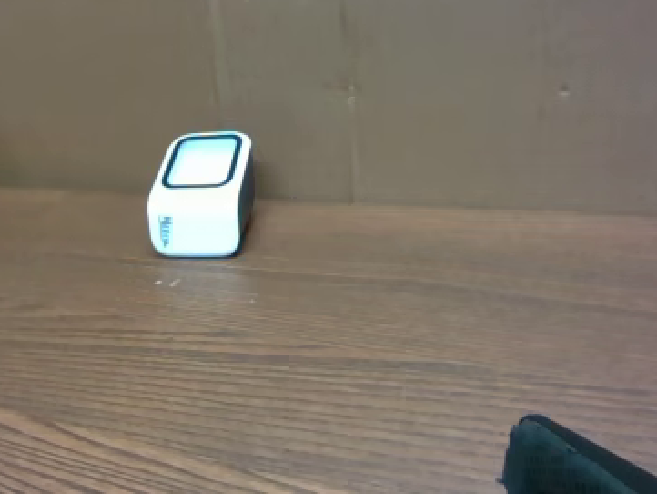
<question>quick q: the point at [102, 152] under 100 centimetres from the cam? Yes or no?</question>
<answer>yes</answer>
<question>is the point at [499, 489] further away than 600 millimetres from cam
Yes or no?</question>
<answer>no</answer>
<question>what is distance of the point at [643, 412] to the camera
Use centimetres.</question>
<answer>approx. 36.8 centimetres</answer>
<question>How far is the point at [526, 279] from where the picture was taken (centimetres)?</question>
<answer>approx. 50.1 centimetres</answer>
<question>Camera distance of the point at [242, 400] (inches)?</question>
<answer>approx. 15.0 inches</answer>
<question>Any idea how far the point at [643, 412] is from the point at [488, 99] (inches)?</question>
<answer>approx. 12.2 inches</answer>
